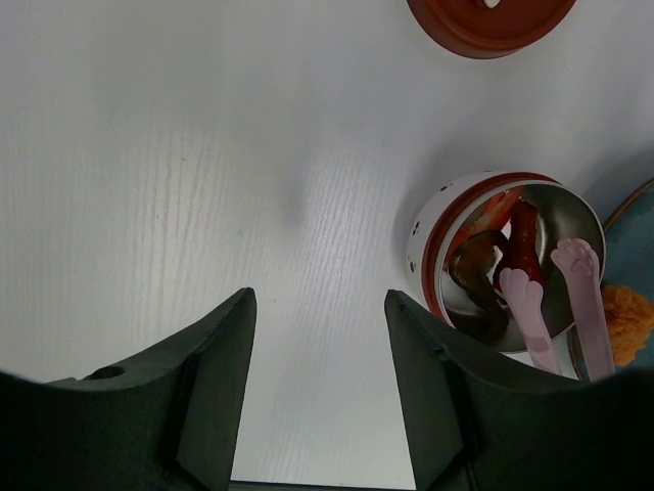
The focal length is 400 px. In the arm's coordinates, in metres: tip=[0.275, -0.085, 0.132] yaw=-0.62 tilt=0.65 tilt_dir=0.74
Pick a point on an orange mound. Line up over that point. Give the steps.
Orange mound: pixel (627, 309)
Where the gripper would land: (296, 235)
Gap right in the picture ≈ 0.226 m
Gap up in the picture ≈ -0.048 m
Picture right, in the arm's axes = (cos(yaw), sin(yaw)) = (cos(-0.62), sin(-0.62)) = (0.814, -0.581)
Picture up, in the arm's axes = (-sin(yaw), cos(yaw)) = (0.581, 0.814)
Move = gap right × picture right + gap up × picture up = 0.226 × (0.814, -0.581) + (-0.048) × (0.581, 0.814) = (0.156, -0.170) m
Goal = tip + move = (0.275, -0.085) + (0.156, -0.170) = (0.431, -0.255) m
Distance to move = √(0.156² + (-0.170)²) = 0.231 m
Lined up to begin with (within 0.02 m)? 0.231 ≥ 0.02, so no
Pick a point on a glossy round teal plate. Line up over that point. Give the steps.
Glossy round teal plate: pixel (629, 225)
Where the gripper would land: (296, 235)
Gap right in the picture ≈ 0.243 m
Gap up in the picture ≈ 0.006 m
Picture right, in the arm's axes = (cos(yaw), sin(yaw)) = (cos(-0.62), sin(-0.62)) = (0.814, -0.581)
Picture up, in the arm's axes = (-sin(yaw), cos(yaw)) = (0.581, 0.814)
Move = gap right × picture right + gap up × picture up = 0.243 × (0.814, -0.581) + 0.006 × (0.581, 0.814) = (0.201, -0.136) m
Goal = tip + move = (0.275, -0.085) + (0.201, -0.136) = (0.476, -0.221) m
Distance to move = √(0.201² + (-0.136)²) = 0.243 m
Lined up to begin with (within 0.02 m)? 0.243 ≥ 0.02, so no
